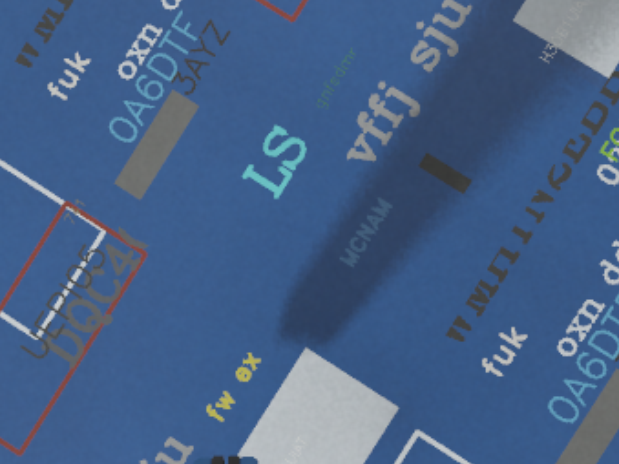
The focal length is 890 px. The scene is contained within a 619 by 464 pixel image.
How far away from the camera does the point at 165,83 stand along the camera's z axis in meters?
0.14

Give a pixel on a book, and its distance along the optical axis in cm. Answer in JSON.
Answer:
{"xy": [305, 267], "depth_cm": 14.3}

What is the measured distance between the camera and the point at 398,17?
143 mm

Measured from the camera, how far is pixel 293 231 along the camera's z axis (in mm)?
143

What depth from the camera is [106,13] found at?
14.6 centimetres

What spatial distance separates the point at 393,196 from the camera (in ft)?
0.47

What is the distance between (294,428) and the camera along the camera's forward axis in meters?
0.14

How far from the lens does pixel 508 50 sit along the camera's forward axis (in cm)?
14.1

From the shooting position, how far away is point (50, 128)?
146 millimetres
